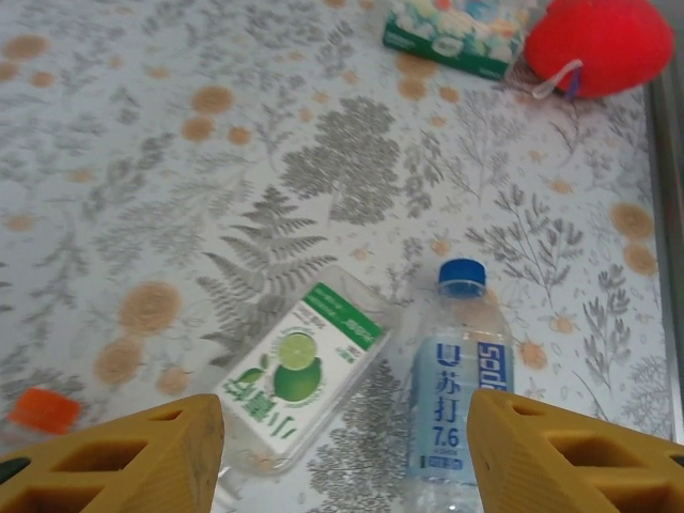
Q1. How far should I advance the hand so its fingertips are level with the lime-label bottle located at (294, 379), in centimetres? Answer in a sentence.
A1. Depth-wise, along the approach, the lime-label bottle located at (294, 379) lies in front of the fingers by 11.7 cm.

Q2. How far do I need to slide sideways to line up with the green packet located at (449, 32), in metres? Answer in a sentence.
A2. Lining my fingers up with the green packet located at (449, 32) takes a sideways move of 0.107 m right.

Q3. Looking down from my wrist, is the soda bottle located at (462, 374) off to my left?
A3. No.

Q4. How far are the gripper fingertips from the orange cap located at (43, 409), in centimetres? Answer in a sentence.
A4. Distance from the claw tips to the orange cap located at (43, 409) is estimated at 20.9 cm.

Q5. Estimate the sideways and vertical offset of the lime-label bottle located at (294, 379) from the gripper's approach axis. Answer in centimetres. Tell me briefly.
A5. Move 2.8 cm left and 9.5 cm down.

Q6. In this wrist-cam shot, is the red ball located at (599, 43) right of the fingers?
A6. Yes.

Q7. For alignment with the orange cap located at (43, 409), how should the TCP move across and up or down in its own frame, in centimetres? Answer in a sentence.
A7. It's 16.0 cm left and 9.7 cm down in the gripper's frame.

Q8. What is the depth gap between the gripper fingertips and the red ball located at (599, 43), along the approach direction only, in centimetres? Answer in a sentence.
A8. The along-axis distance from the fingertips to the red ball located at (599, 43) works out to 35.6 cm.

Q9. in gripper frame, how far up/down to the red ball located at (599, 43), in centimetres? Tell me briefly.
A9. Move the gripper 8.5 cm up.

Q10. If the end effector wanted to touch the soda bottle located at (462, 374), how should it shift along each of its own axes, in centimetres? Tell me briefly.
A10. Move 6.6 cm right, 8.8 cm down and 11.5 cm forward.

